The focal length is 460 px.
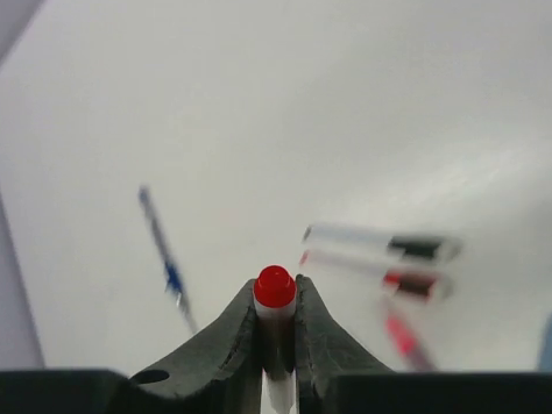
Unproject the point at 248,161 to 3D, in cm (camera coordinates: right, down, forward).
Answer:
(-2.2, -3.7, 37.9)

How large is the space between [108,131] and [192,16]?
174 millimetres

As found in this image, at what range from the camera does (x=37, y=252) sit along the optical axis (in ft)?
2.196

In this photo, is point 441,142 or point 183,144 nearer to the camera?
point 441,142

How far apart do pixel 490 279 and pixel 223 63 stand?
26.5cm

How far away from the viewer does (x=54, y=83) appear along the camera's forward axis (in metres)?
0.580

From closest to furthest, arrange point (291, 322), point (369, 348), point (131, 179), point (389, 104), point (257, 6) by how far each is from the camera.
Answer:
point (291, 322), point (389, 104), point (369, 348), point (257, 6), point (131, 179)

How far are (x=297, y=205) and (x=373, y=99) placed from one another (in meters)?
0.097

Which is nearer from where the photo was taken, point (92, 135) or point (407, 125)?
point (407, 125)

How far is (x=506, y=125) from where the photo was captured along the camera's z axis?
0.813 feet

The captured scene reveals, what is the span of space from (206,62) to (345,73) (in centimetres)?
14.1

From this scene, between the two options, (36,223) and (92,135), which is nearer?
(92,135)

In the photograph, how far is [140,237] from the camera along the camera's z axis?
1.620ft

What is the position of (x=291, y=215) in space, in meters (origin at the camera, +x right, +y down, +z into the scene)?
(0.012, 0.007, 0.354)

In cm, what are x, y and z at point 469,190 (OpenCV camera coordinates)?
(11.3, -1.0, 26.4)

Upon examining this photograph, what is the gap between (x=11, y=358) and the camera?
0.732m

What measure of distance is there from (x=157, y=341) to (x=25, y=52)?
42.3cm

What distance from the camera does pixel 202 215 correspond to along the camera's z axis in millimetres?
424

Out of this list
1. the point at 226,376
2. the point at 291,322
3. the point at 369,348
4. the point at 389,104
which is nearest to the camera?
the point at 226,376

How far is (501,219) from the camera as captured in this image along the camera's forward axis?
9.99 inches

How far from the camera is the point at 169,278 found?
1.534 ft

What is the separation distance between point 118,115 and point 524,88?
1.295 ft

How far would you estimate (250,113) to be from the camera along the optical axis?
0.371 metres
